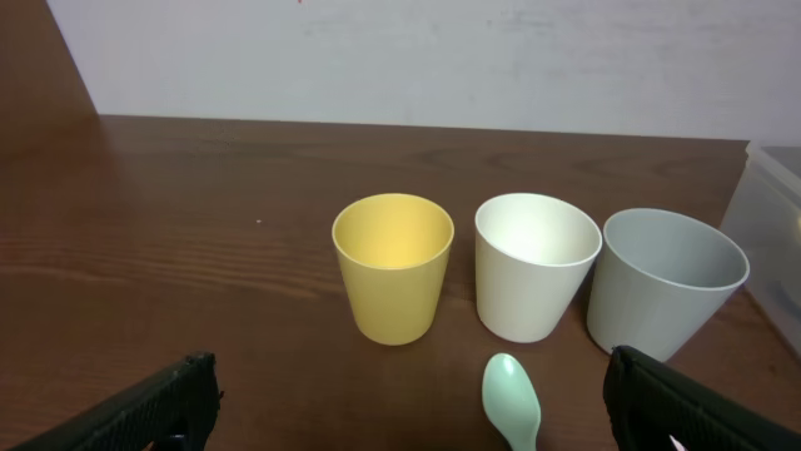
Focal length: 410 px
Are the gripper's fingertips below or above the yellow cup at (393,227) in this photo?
below
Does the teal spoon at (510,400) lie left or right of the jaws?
right
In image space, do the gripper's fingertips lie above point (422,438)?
yes
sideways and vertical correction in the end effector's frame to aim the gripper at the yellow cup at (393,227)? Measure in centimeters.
0.7 cm left and 5.7 cm down
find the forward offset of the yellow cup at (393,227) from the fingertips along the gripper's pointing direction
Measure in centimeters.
approximately 19.2 cm
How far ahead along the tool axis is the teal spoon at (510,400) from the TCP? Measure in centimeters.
approximately 9.9 cm
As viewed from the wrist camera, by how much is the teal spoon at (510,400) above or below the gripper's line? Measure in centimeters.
12.5 cm down
